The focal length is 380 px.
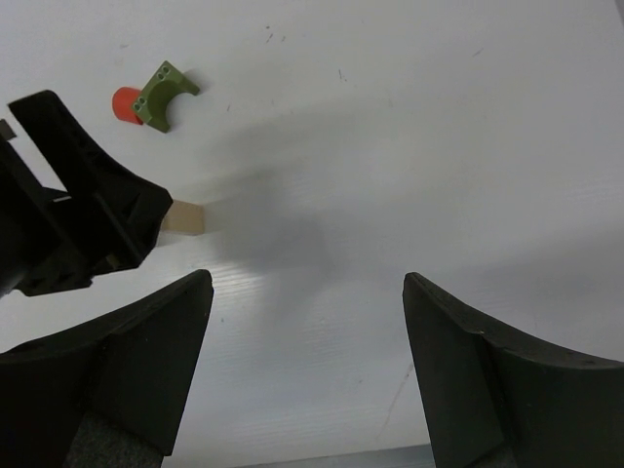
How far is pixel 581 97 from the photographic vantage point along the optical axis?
31.2 cm

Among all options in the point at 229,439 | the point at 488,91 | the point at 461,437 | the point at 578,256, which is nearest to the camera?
the point at 461,437

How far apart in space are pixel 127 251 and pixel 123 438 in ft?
0.482

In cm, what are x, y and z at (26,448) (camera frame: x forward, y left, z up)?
(6.2, 4.8, -3.5)

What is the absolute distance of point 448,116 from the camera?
0.335 m

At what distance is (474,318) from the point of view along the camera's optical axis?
0.096 metres

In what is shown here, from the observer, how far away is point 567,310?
304mm

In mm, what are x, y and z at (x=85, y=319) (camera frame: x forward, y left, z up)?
(403, 250, -94)

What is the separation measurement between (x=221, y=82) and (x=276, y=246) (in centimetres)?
17.7

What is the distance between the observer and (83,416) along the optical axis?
0.232ft

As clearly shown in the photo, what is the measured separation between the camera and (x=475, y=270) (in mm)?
321

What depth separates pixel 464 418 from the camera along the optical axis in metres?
0.086

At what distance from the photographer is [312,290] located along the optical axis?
35.1 cm

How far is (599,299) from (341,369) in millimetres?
217

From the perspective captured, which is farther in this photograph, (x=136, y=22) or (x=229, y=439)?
(x=136, y=22)

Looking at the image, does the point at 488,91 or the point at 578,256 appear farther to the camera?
the point at 488,91

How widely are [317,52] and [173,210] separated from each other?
0.661 feet
